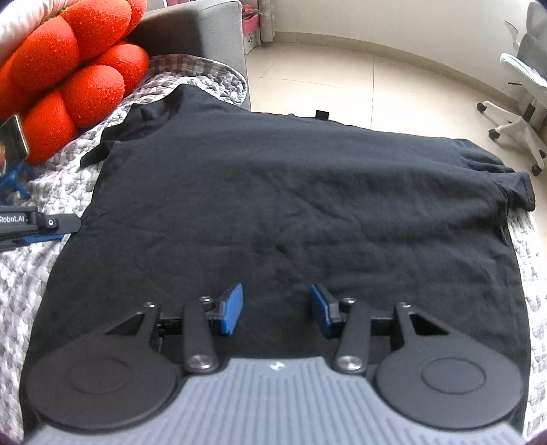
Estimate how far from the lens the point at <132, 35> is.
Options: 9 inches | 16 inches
16 inches
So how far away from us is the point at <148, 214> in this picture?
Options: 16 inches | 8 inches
8 inches
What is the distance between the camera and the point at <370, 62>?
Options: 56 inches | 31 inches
56 inches
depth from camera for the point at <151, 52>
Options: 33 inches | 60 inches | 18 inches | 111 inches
18 inches
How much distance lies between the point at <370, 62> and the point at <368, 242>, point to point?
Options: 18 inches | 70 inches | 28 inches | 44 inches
70 inches
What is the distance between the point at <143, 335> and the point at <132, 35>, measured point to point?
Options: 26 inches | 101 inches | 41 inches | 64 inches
26 inches
